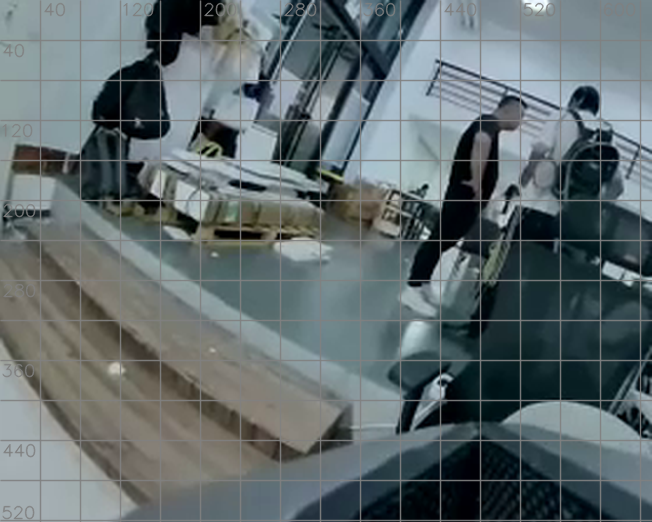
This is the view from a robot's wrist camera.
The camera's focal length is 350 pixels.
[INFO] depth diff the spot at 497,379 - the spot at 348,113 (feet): -15.0
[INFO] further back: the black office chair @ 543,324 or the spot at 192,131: spot at 192,131
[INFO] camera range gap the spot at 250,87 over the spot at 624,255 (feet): 7.7
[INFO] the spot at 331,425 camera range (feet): 3.9
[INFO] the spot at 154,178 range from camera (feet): 7.2
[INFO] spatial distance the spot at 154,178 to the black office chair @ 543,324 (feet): 7.4
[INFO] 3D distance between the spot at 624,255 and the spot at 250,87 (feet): 10.4
